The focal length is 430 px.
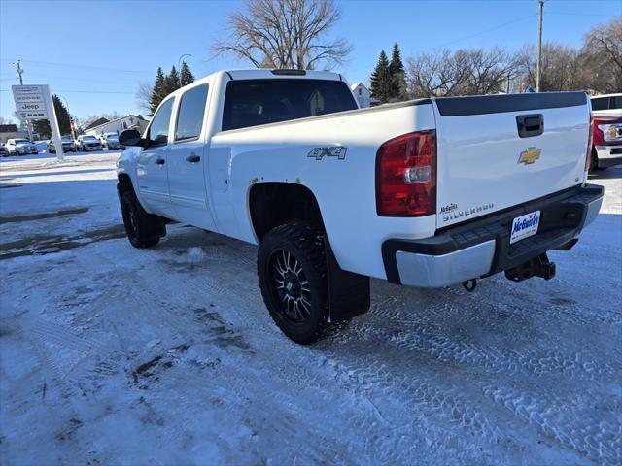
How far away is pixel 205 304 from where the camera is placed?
12.3 ft

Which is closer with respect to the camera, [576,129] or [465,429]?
[465,429]

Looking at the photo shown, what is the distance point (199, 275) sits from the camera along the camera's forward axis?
4.52m

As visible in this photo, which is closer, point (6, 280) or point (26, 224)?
point (6, 280)

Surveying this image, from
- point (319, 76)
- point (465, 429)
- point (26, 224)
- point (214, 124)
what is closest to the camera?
point (465, 429)

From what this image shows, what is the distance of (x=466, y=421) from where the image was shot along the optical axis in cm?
215

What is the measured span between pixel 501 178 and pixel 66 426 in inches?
106

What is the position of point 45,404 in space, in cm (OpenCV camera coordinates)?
(-151, 98, 245)

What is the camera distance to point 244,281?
4.27 m

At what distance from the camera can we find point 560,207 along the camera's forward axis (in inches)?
110

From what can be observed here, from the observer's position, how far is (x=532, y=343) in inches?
111

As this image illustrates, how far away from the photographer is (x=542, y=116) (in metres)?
2.56

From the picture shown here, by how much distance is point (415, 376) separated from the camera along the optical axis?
2.55m

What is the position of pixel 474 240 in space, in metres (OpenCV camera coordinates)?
(0.83, 0.04, 2.19)

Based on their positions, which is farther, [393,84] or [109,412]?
[393,84]

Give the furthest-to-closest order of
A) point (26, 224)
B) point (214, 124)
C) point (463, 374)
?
1. point (26, 224)
2. point (214, 124)
3. point (463, 374)

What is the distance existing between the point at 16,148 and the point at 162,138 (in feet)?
153

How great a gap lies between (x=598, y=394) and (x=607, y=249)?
2755 mm

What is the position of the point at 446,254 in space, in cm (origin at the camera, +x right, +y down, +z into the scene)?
(65, 11, 207)

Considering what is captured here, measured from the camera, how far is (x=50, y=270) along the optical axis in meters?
4.91

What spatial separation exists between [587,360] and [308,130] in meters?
2.17

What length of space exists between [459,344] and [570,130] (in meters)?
1.58

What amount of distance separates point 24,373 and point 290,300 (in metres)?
1.79
